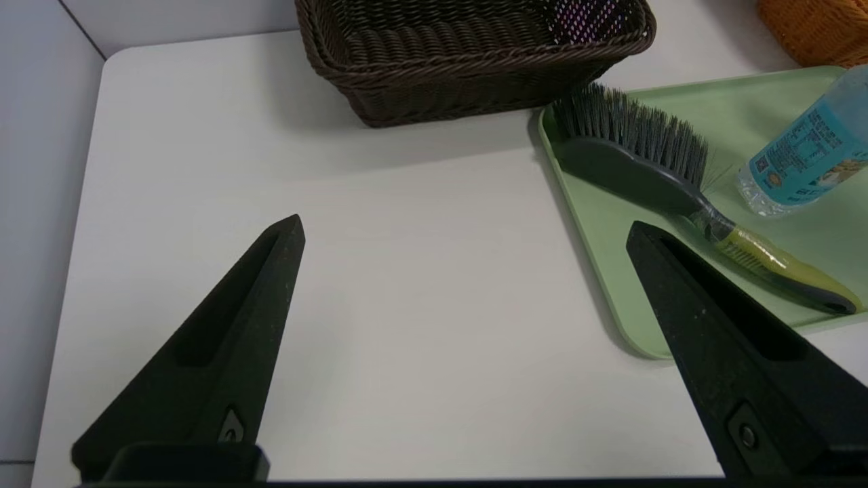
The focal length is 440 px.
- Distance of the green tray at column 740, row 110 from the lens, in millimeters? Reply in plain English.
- The camera is separated from the green tray at column 740, row 110 by 463 mm.
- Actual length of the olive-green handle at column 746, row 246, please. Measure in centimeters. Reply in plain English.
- Taking its longest dimension, the olive-green handle at column 746, row 246 measures about 11.5 cm.
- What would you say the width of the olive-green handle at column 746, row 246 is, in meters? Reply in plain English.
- In reality, the olive-green handle at column 746, row 246 is 0.027 m wide.
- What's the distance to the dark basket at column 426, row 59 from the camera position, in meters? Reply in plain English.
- The camera is separated from the dark basket at column 426, row 59 by 0.335 m.
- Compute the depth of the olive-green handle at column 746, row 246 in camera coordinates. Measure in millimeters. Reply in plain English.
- The distance from the camera to the olive-green handle at column 746, row 246 is 356 mm.
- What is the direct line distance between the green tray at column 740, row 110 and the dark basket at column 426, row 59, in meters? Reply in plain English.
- The green tray at column 740, row 110 and the dark basket at column 426, row 59 sit about 0.358 m from each other.
